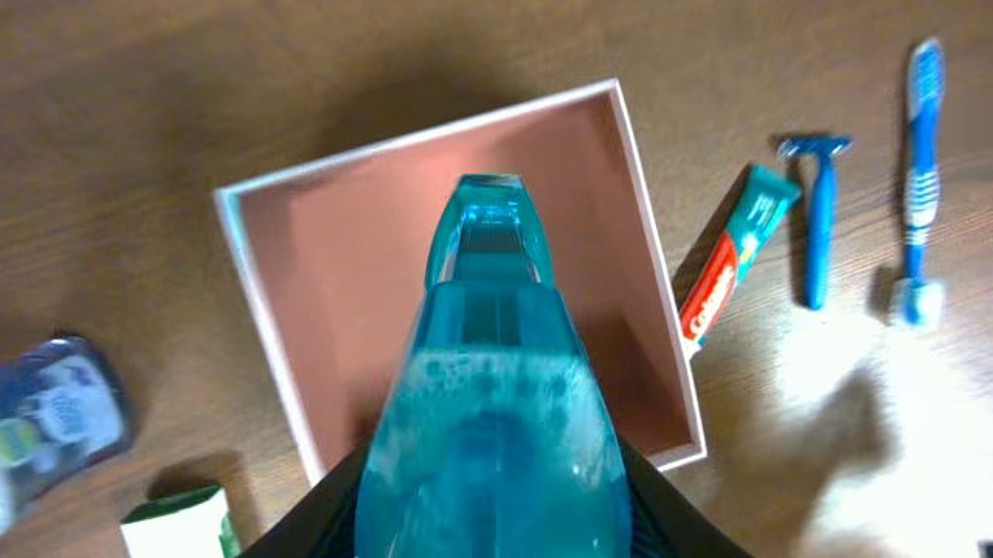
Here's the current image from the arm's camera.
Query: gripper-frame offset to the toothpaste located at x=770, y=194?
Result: 17.8 centimetres to the right, then 2.2 centimetres down, then 25.1 centimetres forward.
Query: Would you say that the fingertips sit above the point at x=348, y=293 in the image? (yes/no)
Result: No.
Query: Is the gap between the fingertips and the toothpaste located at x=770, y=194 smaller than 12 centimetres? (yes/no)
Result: No.
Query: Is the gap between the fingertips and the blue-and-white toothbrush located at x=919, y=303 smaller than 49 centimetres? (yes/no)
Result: Yes.
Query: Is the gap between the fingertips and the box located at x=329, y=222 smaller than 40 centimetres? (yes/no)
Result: Yes.
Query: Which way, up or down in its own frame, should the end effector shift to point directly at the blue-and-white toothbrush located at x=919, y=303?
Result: Down.
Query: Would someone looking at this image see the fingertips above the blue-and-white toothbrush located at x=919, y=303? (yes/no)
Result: No.
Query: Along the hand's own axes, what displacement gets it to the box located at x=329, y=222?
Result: 10.9 centimetres to the left, then 3.7 centimetres down, then 23.7 centimetres forward.
